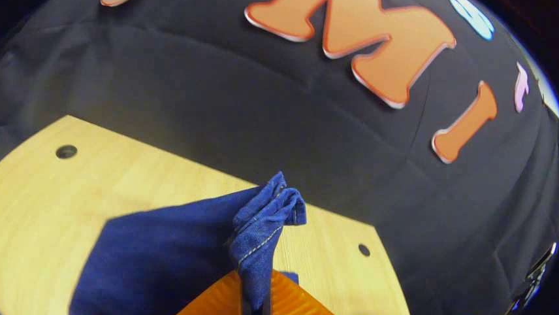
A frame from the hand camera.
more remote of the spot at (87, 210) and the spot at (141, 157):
The spot at (141, 157).
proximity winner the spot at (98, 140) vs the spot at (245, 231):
The spot at (245, 231).
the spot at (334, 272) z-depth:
15.6 in.
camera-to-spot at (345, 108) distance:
16.1 in.
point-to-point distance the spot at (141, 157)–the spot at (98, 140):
5.8 in.
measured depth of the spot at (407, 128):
17.1 in.
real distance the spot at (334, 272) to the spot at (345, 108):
15.9 in.
